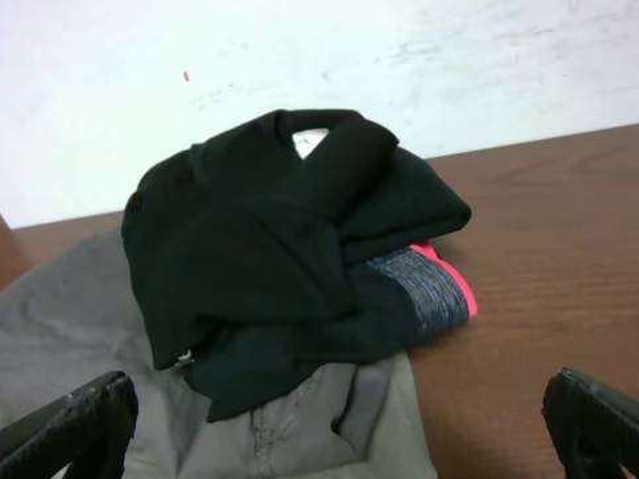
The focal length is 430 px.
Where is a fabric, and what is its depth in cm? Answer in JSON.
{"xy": [257, 226], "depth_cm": 25.2}
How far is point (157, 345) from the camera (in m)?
0.242
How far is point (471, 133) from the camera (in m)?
0.592
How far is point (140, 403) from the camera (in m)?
0.239
